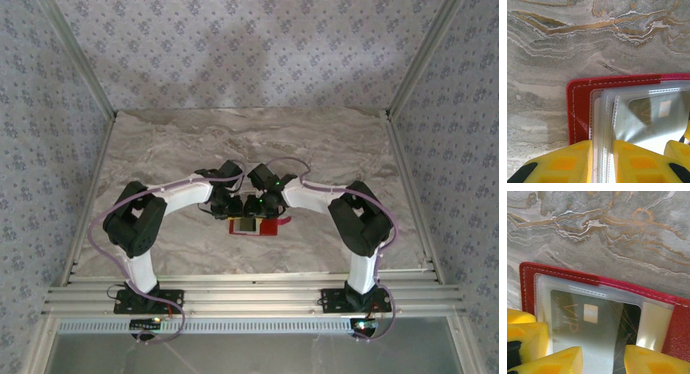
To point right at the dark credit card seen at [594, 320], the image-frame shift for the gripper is up.
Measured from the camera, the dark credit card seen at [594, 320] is 0.10 meters away.
